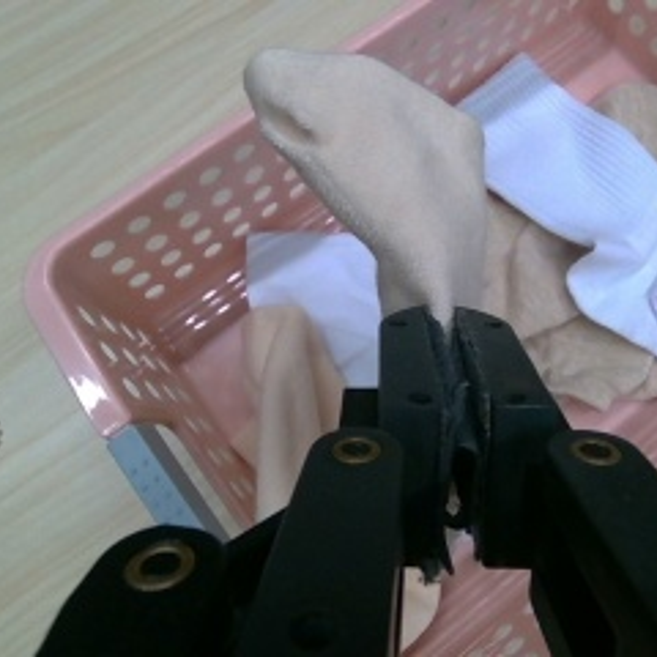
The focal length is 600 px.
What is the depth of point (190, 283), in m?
0.262
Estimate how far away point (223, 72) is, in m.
0.299
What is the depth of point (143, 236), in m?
0.216
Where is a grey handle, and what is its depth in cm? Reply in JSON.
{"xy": [168, 474], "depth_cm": 17.7}
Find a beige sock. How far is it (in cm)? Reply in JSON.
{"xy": [390, 176], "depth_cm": 12.3}
